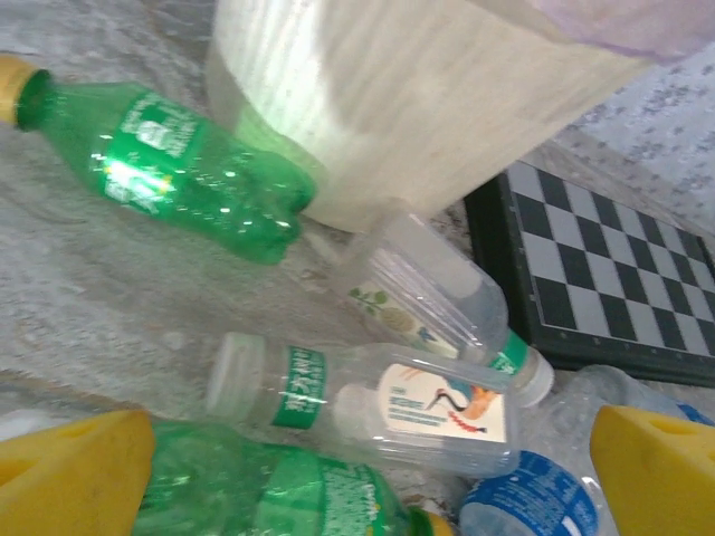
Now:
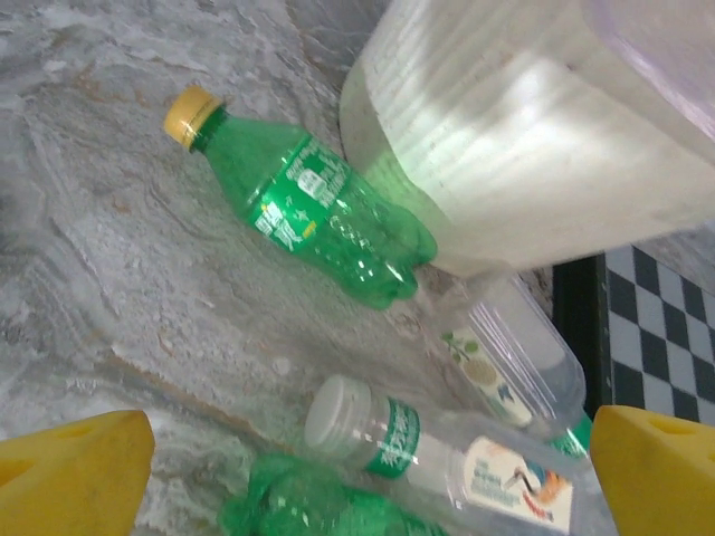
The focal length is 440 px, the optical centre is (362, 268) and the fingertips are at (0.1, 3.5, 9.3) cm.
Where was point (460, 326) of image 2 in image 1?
[367, 277]
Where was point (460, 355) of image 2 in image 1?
[372, 307]
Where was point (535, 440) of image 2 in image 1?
[458, 362]
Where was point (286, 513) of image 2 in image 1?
[179, 477]
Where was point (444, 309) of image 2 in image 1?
[351, 257]
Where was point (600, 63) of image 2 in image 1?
out of view
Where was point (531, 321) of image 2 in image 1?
[438, 253]
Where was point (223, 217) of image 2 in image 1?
[82, 198]
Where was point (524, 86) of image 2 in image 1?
out of view
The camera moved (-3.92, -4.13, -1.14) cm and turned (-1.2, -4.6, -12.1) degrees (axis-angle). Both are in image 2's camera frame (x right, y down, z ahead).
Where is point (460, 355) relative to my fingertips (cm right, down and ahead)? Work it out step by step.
In image 1: (372, 307)
Lens distortion: small
Corrected for the turn = (372, 307) rotated by (1.2, 4.6, 12.1) degrees = (400, 303)
Parallax in x = 400 - 460 = -60 px
Pixels from centre = 400 - 362 = 38 px
Depth = (focal length * move right - pixels from centre * move ahead) / parallax = (440 * (-3.92) - 38 * (-1.14)) / (-60) = (-1724.8 - (-43.32)) / (-60) = -1681.48 / (-60) = 28.0 cm
Right of the camera = (x - centre x) * depth / focal length = (460 - 362) * 28.0 / 440 = 6.2 cm
Down from the camera = (y - centre y) * depth / focal length = (355 - 268) * 28.0 / 440 = 5.5 cm
Offset = (right, down, depth) - fingertips = (6.2, 5.5, 28.0) - (0.1, 3.5, 9.3) = (6.1, 2.0, 18.7) cm
Would the fingertips close on that exact spot? no
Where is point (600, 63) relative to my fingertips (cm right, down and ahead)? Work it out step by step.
In image 1: out of view, so can't triangulate
Depth by eye ≈ 14.8 cm
Right of the camera = (x - centre x) * depth / focal length = (600 - 362) * 14.8 / 440 = 8.0 cm
Down from the camera = (y - centre y) * depth / focal length = (63 - 268) * 14.8 / 440 = -6.9 cm
Offset = (right, down, depth) - fingertips = (8.0, -6.9, 14.8) - (0.1, 3.5, 9.3) = (7.9, -10.4, 5.5) cm
Would the fingertips close on that exact spot? no
